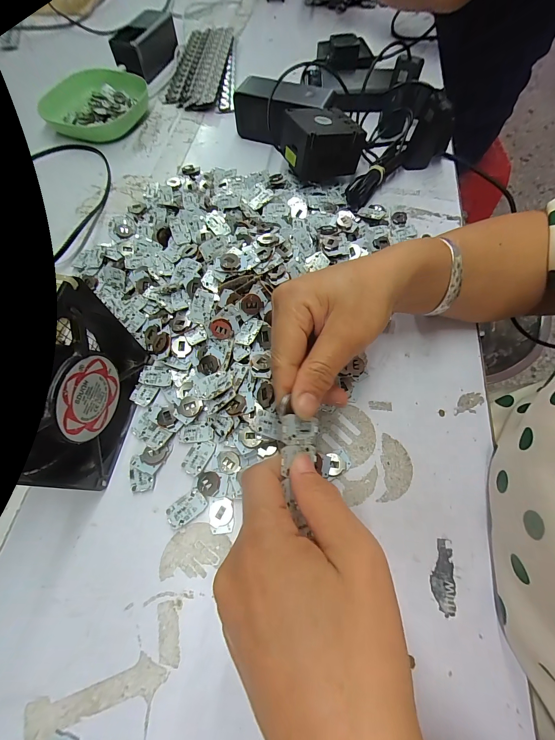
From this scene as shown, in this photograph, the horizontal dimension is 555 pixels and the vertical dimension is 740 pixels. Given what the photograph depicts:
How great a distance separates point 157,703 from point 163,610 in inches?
1.82

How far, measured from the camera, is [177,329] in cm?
26.5

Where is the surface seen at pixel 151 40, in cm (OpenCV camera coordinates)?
(-23.2, -60.5, 54.2)

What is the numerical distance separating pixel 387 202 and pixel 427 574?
1.266ft

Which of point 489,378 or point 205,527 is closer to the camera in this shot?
point 205,527

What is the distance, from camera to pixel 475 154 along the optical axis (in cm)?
70.4

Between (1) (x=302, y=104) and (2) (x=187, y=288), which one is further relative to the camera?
(1) (x=302, y=104)

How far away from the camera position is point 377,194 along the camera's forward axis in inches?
14.56

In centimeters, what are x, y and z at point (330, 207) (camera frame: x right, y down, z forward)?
(6.2, -19.0, 34.5)

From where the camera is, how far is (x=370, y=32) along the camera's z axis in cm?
60.6

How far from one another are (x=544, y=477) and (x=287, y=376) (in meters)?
0.165

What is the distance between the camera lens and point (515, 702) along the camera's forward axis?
0.593ft

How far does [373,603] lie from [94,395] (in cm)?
20.5

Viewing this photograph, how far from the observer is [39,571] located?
0.701 ft

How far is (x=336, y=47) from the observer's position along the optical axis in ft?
1.486

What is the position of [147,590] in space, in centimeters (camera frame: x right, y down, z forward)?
(-9.2, 15.6, 20.8)

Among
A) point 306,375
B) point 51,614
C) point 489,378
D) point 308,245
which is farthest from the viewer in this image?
point 489,378

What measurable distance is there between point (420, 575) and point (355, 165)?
1.370 ft

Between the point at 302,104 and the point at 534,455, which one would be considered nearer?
the point at 534,455

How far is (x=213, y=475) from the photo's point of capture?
9.27 inches

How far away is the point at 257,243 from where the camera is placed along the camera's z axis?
28.6cm

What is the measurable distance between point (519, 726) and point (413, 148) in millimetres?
523

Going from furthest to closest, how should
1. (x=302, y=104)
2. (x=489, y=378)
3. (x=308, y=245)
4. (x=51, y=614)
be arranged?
(x=489, y=378) > (x=302, y=104) > (x=308, y=245) > (x=51, y=614)
